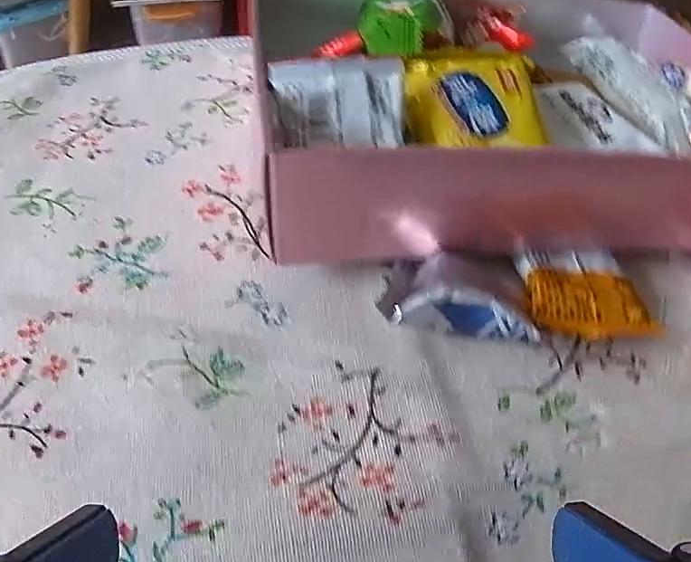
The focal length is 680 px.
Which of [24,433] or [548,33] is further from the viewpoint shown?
[548,33]

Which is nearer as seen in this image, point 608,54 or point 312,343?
point 312,343

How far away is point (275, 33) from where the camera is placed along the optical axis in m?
0.358

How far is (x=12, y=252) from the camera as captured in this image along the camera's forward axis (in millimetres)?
252

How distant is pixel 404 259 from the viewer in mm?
249

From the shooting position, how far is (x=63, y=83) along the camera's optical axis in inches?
13.66

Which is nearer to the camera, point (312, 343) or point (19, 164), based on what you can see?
point (312, 343)

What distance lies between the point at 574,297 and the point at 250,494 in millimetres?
130

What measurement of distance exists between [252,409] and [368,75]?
0.130m

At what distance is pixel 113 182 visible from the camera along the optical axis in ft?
0.929

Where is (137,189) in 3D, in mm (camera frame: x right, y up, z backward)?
(-89, 41, -280)

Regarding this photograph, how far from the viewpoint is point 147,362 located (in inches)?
8.45

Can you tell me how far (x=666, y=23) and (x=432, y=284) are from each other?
27.5cm

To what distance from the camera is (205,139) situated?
30.7cm

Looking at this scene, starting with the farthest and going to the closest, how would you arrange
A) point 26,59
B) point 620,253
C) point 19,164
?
point 26,59 > point 19,164 > point 620,253

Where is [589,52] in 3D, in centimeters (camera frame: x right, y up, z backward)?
(13.9, 13.3, -35.4)

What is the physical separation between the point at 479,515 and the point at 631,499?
0.166ft

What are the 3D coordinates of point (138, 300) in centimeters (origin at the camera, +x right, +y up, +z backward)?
(-7.4, -0.6, -23.4)

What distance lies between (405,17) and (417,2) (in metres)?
0.028

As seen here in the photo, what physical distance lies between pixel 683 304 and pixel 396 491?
5.78 inches

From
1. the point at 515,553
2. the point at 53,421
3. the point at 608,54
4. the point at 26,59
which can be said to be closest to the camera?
the point at 515,553

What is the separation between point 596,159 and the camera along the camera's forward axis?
219mm

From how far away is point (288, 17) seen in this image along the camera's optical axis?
356 mm
